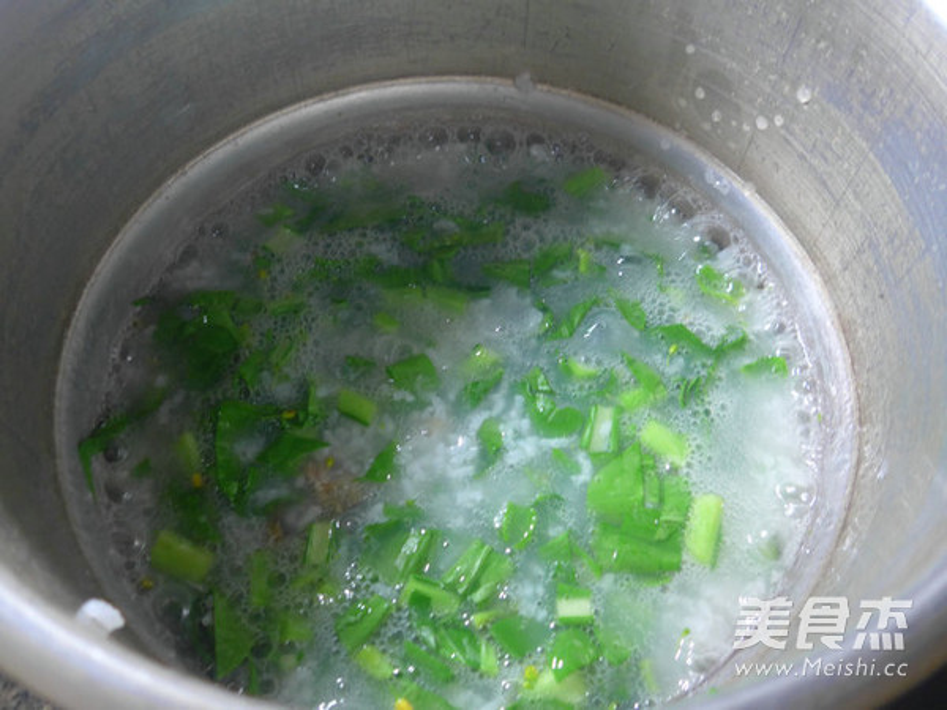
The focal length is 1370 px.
Tell me how far into the scene point (890, 95) sits, measured from the camera. Give it in cm. A rough figure will do. Answer: About 32 centimetres from the camera.
The green vegetable leaf seen at (229, 636) from the chopped green vegetable seen at (635, 551), distance (cm)? A rough figure will do. Answer: About 10 centimetres.
What depth would a depth sensor at the camera report for the green vegetable leaf seen at (229, 636) (cm)? A rough figure will do. Answer: Estimated at 32 centimetres.
I'm checking: the chopped green vegetable seen at (635, 551) further than 16 centimetres from the camera? Answer: Yes.
